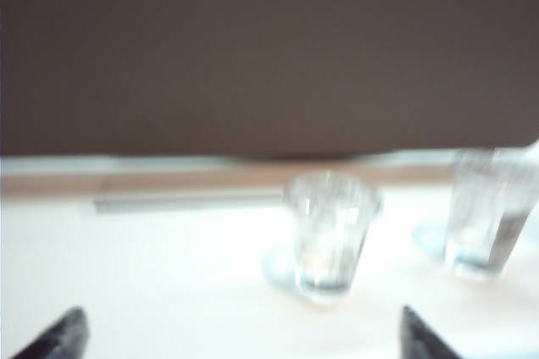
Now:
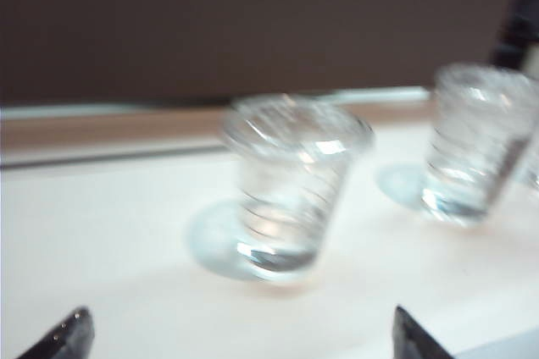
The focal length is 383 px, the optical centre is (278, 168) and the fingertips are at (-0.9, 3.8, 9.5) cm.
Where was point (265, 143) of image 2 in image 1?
[308, 206]
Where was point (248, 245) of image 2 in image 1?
[300, 274]
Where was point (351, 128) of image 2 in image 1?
[369, 197]
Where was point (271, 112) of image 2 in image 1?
[315, 183]
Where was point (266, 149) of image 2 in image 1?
[308, 210]
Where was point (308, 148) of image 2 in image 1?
[337, 211]
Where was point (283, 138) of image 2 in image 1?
[320, 203]
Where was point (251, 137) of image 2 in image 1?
[299, 200]
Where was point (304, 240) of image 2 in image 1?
[337, 273]
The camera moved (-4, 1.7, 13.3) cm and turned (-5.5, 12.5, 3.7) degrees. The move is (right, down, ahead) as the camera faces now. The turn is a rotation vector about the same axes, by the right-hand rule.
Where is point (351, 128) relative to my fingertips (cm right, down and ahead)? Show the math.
Match in image 1: (369, 197)
Lens distortion: small
Without the rotation = (369, 197) rotated by (5.5, -12.5, -3.7) degrees = (284, 157)
Shift in x = 284 - 351 = -67 px
Pixels from centre = 284 - 278 = 6 px
Depth = (focal length · move right - pixels from centre · move ahead) / shift = (383 · (-4) - 6 · 13.3) / (-67) = (-1532 - 79.8) / (-67) = -1611.8 / (-67) = 24.1 cm
Right of the camera = (x - centre x) · depth / focal length = (351 - 278) · 24.1 / 383 = 4.6 cm
Down from the camera = (y - centre y) · depth / focal length = (128 - 168) · 24.1 / 383 = -2.5 cm
From the fingertips = (right, down, depth) - fingertips = (4.6, -2.5, 24.1) - (-0.9, 3.8, 9.5) = (5.5, -6.3, 14.6) cm
Would the fingertips close on that exact spot? no
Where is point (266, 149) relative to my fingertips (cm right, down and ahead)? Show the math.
Match in image 1: (308, 210)
Lens distortion: small
Without the rotation = (308, 210) rotated by (5.5, -12.5, -3.7) degrees = (226, 174)
Shift in x = 226 - 266 = -40 px
Pixels from centre = 226 - 278 = -52 px
Depth = (focal length · move right - pixels from centre · move ahead) / shift = (383 · (-4) - (-52) · 13.3) / (-40) = (-1532 - (-691.6)) / (-40) = -840.4 / (-40) = 21.0 cm
Right of the camera = (x - centre x) · depth / focal length = (266 - 278) · 21.0 / 383 = -0.7 cm
Down from the camera = (y - centre y) · depth / focal length = (149 - 168) · 21.0 / 383 = -1.0 cm
From the fingertips = (right, down, depth) - fingertips = (-0.7, -1.0, 21.0) - (-0.9, 3.8, 9.5) = (0.2, -4.8, 11.5) cm
Would the fingertips close on that exact spot? no
